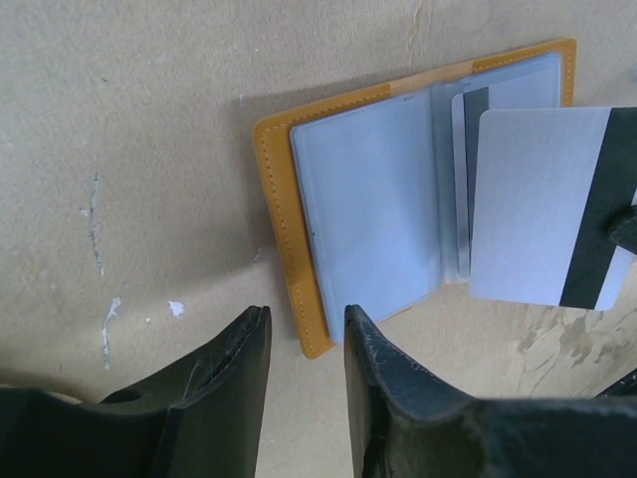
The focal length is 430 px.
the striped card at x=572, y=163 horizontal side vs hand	right
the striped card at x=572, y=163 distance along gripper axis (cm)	2.6
